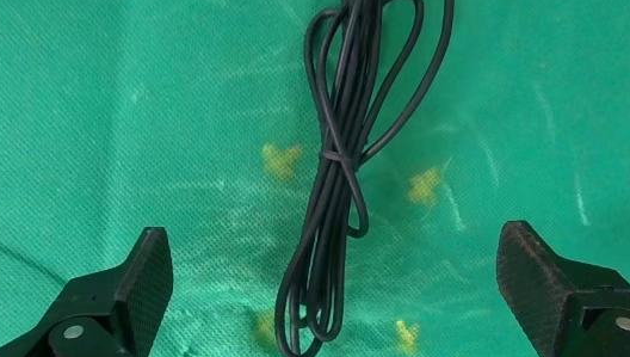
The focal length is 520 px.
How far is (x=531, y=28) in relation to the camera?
0.20 meters

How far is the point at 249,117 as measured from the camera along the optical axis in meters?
0.18

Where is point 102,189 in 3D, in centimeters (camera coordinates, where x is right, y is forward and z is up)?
(-6.9, 16.7, -0.4)

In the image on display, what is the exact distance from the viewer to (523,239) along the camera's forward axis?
0.452 feet

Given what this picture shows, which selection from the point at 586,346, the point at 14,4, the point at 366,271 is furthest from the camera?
the point at 366,271

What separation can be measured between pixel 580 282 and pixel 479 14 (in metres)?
0.12

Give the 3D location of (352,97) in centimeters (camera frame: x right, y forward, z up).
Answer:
(1.2, 16.7, 2.5)

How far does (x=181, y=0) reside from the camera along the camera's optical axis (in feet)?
0.56

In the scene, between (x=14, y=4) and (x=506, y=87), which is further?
(x=506, y=87)

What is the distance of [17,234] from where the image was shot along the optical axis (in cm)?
16.2

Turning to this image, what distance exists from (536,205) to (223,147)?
0.409 ft

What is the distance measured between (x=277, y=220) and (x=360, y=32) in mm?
68

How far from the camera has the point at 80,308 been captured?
10.5 cm

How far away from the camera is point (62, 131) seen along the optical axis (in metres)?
0.16

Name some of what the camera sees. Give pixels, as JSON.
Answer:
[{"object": "cord", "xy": [334, 196]}]

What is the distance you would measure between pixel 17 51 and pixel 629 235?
0.24 m

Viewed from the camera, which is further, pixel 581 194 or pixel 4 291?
pixel 581 194

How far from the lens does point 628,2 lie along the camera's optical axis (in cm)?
21.3
